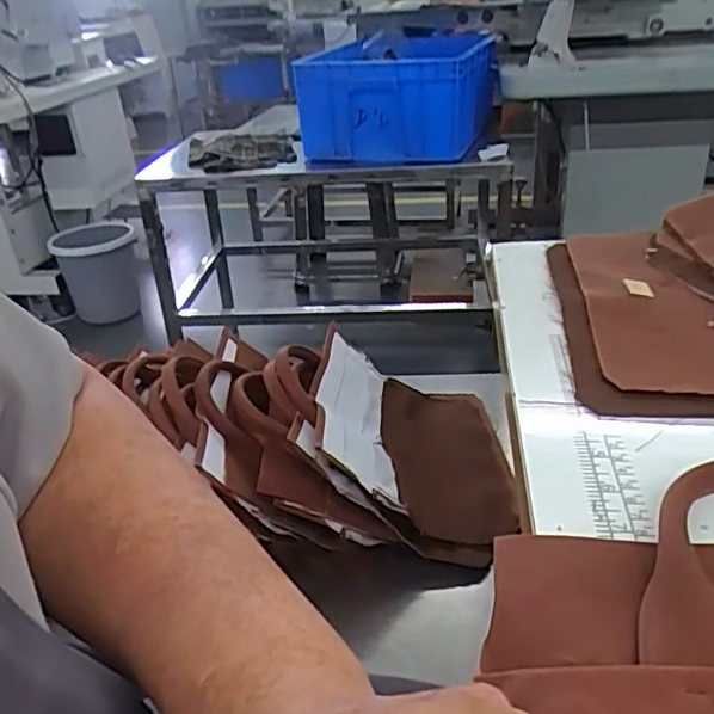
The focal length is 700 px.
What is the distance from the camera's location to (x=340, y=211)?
2.785 metres

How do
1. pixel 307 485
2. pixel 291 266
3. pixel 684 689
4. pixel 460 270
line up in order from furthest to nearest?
pixel 291 266, pixel 460 270, pixel 307 485, pixel 684 689

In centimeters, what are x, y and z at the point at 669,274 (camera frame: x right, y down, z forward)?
(22.3, -5.9, 50.0)

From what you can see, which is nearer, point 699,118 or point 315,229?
point 699,118

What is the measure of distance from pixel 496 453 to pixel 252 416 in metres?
0.271

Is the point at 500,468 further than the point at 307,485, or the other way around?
the point at 500,468

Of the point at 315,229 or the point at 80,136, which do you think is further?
the point at 315,229

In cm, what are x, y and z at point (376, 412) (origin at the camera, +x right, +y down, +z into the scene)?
(2.2, 6.1, 77.0)

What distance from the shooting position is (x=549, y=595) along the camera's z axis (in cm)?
26.0

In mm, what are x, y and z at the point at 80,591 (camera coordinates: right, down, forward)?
(-104, 89, 264)

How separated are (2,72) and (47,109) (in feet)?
0.881

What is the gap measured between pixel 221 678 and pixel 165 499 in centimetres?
8.4

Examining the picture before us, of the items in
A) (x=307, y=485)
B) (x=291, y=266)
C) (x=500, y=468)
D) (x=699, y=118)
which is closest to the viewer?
(x=307, y=485)

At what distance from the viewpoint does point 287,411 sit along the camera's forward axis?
67.0 centimetres

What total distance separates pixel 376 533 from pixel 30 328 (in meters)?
0.389

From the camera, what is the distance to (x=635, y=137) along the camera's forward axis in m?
1.812

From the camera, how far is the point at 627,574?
266mm

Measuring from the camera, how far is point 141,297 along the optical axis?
2482 mm

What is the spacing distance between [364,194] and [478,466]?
2.124 metres

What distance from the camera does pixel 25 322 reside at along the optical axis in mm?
314

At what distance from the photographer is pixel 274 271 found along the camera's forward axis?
2.547 m

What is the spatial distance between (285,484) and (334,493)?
0.046 m

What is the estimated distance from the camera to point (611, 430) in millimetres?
345
